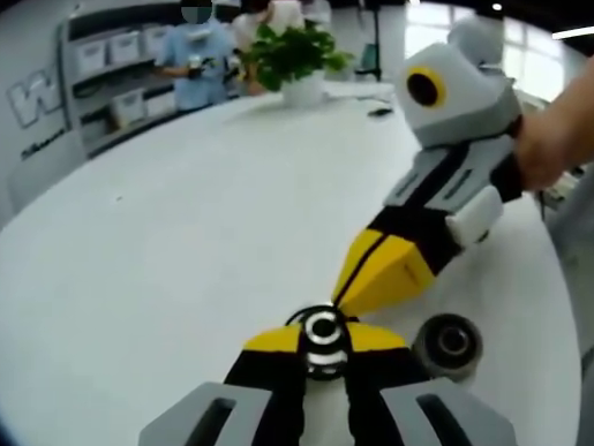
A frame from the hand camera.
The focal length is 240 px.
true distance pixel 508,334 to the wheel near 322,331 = 12.9 cm.
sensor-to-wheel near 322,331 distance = 12.4 cm.
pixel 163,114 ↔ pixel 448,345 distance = 241.4 cm.
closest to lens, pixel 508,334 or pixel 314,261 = Pixel 508,334.
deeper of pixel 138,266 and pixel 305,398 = Pixel 138,266.
